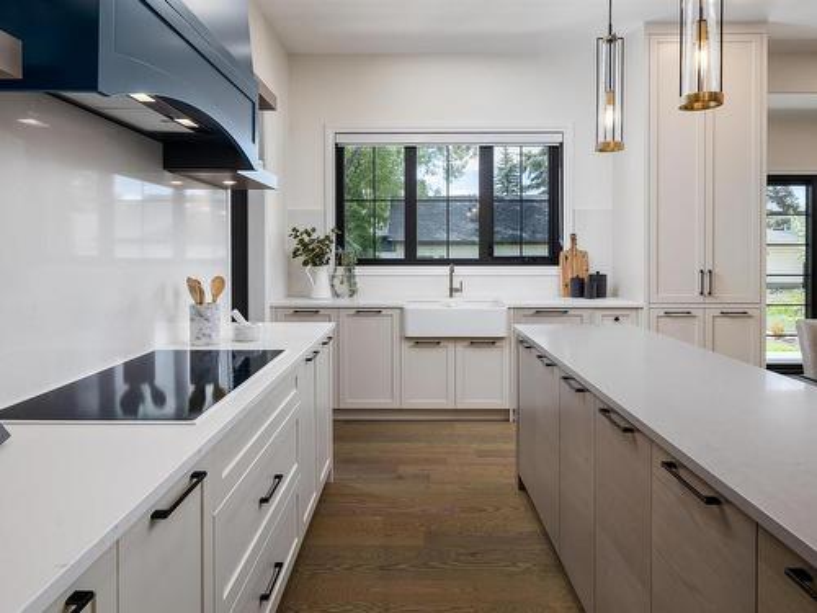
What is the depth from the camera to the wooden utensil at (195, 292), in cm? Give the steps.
Opposite edges: (190, 276), (200, 305)
Actual size parallel to the image plane: about 12.2 cm
Size in pixels = sqrt((200 - 190)^2 + (305 - 276)^2) = 31 px
Focal length: about 650 px
Distance from the camera = focal length * actual size / size in pixels = 650 * 12.2 / 31 = 255.8 cm
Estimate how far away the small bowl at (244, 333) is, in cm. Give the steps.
Opposite edges: (232, 332), (259, 332)
Actual size parallel to the image plane: about 11.1 cm
Size in pixels = 259 - 232 = 27 px
Distance from the camera = focal length * actual size / size in pixels = 650 * 11.1 / 27 = 267.2 cm
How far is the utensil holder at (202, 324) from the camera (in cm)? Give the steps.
Opposite edges: (205, 302), (205, 346)
Actual size parallel to the image plane: about 17.3 cm
Size in pixels = 346 - 302 = 44 px
Distance from the camera = focal length * actual size / size in pixels = 650 * 17.3 / 44 = 255.6 cm
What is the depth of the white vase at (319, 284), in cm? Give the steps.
Opposite edges: (318, 266), (318, 299)
Actual size parallel to the image plane: about 24.5 cm
Size in pixels = 299 - 266 = 33 px
Distance from the camera = focal length * actual size / size in pixels = 650 * 24.5 / 33 = 482.6 cm
